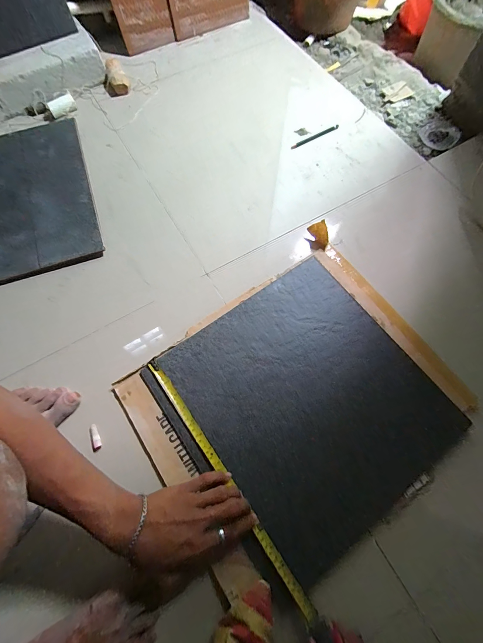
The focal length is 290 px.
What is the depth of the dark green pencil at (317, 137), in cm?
71.1
